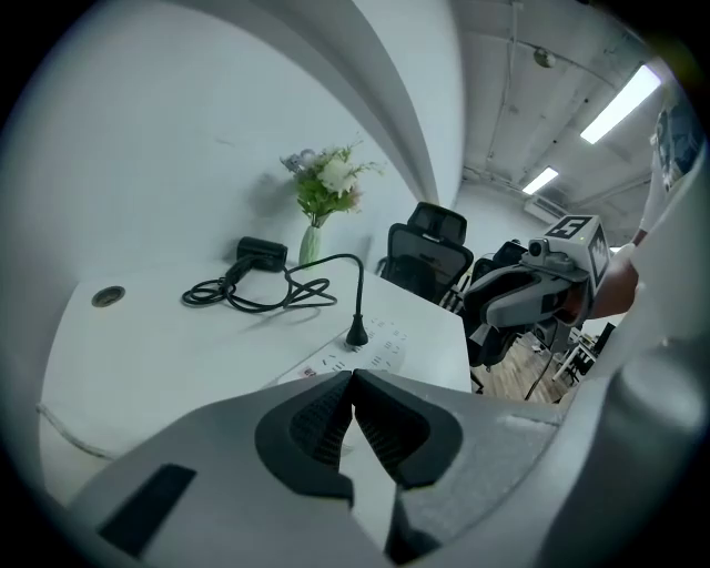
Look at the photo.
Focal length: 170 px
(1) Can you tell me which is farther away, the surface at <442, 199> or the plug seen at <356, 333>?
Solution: The surface at <442, 199>.
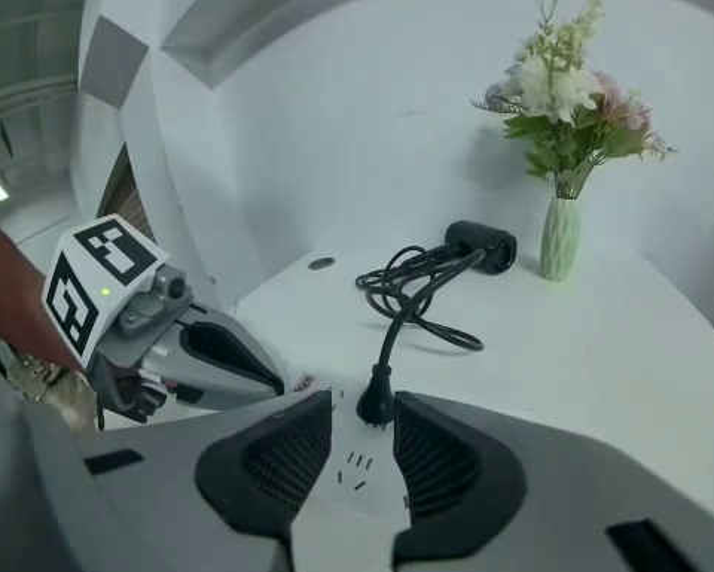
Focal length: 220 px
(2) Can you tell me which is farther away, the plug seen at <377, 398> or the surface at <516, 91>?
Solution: The surface at <516, 91>.
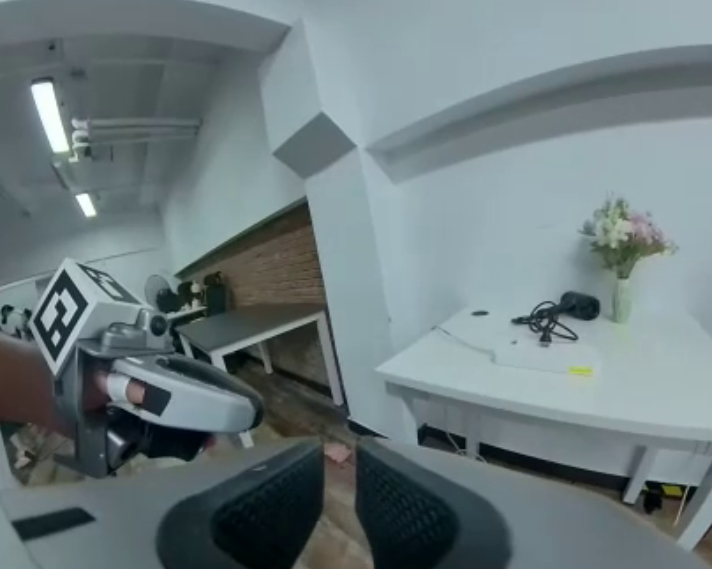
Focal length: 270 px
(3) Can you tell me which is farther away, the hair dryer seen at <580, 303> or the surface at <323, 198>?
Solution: The surface at <323, 198>.
